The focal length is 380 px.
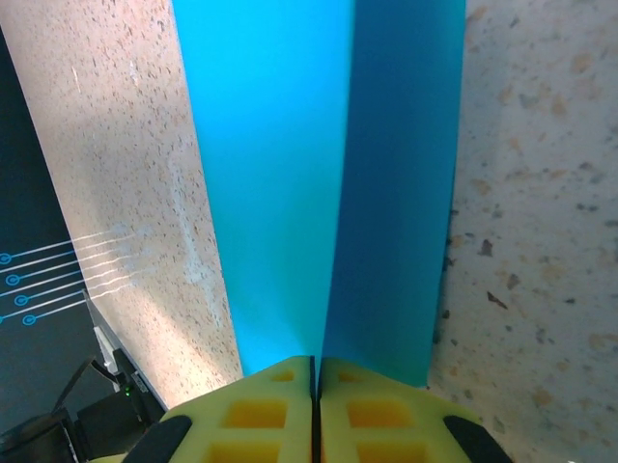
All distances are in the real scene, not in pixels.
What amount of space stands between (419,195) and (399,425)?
0.138ft

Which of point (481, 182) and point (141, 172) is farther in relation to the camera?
point (141, 172)

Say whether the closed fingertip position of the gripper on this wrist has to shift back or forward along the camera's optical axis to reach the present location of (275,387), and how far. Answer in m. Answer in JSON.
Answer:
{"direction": "back", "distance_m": 0.021}

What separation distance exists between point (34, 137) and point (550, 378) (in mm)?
683

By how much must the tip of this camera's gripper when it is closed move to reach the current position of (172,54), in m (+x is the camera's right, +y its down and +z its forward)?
(-0.053, -0.102, 0.047)

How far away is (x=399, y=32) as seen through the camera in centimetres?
6.2

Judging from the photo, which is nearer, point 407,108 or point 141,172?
point 407,108

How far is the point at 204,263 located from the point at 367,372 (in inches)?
4.62

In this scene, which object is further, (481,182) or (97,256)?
(97,256)

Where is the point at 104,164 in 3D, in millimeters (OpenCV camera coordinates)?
(-149, -52, 272)

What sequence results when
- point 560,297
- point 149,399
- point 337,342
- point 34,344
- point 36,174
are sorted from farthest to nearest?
1. point 34,344
2. point 36,174
3. point 149,399
4. point 337,342
5. point 560,297

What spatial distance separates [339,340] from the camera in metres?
0.088

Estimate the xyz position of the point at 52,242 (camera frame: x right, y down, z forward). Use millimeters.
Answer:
(-418, 12, 607)

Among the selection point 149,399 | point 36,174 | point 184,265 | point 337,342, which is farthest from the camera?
point 36,174

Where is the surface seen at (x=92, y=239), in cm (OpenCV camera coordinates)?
(-24.2, 0.5, 41.6)

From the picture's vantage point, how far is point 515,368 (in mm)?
71

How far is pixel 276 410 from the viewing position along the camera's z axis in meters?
0.069

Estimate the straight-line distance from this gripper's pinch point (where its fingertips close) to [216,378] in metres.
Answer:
0.141

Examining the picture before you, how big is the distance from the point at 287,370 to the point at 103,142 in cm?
24.0

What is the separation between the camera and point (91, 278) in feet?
1.703

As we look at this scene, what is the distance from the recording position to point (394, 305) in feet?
0.263

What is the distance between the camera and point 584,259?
0.057 meters

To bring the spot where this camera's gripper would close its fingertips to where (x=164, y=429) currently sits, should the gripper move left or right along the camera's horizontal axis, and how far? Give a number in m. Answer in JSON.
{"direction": "left", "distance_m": 0.024}

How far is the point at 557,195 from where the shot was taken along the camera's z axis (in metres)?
0.057

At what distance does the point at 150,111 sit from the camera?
0.174 metres

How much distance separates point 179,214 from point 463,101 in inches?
5.92

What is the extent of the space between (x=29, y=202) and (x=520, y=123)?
2.284ft
